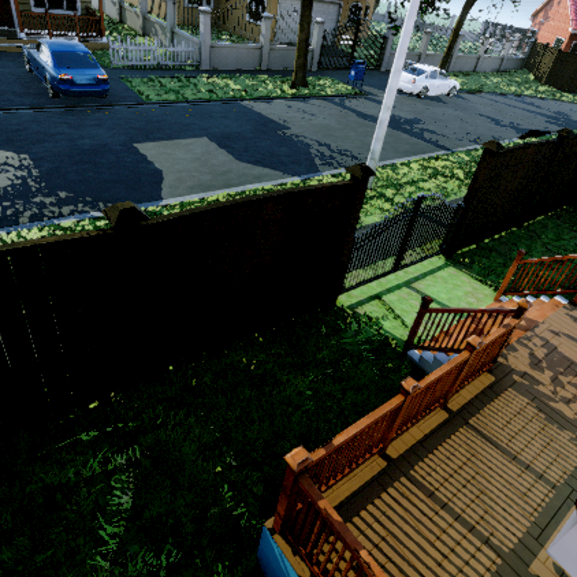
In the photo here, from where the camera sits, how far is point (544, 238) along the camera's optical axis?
1111cm

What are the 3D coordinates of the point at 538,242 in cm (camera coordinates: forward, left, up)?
(1086, -636, 118)

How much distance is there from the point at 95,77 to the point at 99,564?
1426 cm

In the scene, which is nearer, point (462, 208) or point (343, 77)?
point (462, 208)

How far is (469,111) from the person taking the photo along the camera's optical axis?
73.3 feet

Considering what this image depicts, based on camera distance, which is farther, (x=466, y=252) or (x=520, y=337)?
(x=466, y=252)

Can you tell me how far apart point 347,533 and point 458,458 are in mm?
2184

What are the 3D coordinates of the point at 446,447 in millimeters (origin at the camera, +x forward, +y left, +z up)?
(4725, -1722, -1719)

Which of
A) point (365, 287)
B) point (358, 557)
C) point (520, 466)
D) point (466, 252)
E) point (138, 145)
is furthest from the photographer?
point (138, 145)

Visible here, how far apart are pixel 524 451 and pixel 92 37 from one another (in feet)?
73.5

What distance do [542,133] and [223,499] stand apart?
23202 millimetres

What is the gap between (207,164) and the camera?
12.2 metres

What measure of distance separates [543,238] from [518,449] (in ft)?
26.5

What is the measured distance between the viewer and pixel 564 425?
5.18 m

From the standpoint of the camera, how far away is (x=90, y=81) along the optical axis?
46.0 feet

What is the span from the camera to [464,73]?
31809 mm

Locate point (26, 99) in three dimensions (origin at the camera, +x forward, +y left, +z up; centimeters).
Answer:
(1406, 828, 604)

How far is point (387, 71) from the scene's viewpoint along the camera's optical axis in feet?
89.3

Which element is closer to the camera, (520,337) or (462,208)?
(520,337)

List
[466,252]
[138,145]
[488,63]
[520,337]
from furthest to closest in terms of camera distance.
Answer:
[488,63]
[138,145]
[466,252]
[520,337]

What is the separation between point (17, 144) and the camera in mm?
11435

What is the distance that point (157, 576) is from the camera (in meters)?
4.12

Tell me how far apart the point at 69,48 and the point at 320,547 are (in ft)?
53.7
